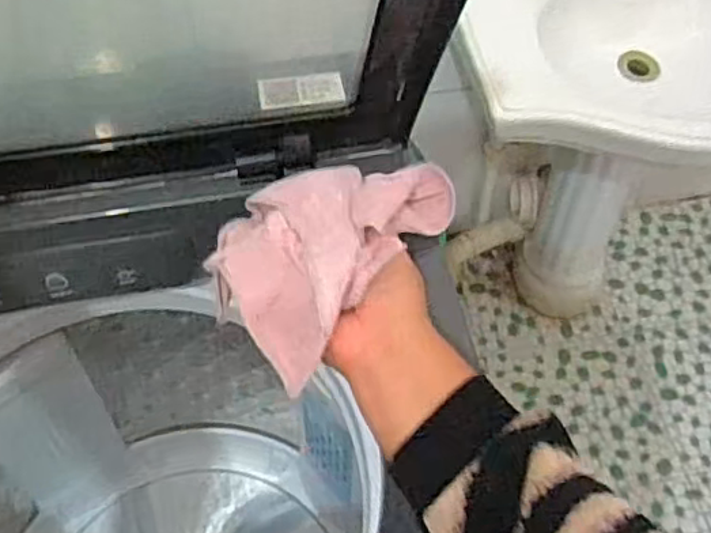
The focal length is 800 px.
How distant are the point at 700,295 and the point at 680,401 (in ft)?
0.85

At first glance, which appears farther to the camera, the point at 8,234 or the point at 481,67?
the point at 481,67

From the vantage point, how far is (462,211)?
5.091ft

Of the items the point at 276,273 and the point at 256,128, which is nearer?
the point at 276,273

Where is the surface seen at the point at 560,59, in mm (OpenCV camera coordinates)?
(273, -277, 1032)

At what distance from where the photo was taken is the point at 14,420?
896mm

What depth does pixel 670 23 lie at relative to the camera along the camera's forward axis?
1.12 meters

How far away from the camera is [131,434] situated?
40.63 inches

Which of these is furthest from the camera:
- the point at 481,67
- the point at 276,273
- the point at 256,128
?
the point at 481,67

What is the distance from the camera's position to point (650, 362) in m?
1.58

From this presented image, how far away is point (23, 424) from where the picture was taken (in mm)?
914

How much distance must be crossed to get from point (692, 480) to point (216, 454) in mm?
870

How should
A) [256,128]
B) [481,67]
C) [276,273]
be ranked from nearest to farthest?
[276,273], [256,128], [481,67]

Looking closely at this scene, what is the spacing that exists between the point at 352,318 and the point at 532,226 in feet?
3.80

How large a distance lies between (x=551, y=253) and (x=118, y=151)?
3.422 ft

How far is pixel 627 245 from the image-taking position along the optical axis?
171.1 centimetres

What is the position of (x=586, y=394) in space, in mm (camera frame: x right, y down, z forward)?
(443, 241, 1531)

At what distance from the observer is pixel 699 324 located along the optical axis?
5.355ft

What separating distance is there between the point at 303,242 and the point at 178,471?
26.76 inches

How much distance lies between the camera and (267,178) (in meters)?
0.61

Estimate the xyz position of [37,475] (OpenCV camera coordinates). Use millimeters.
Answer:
(-380, 246, 983)

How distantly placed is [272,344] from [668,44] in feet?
3.02

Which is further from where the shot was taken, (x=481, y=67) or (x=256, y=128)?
(x=481, y=67)
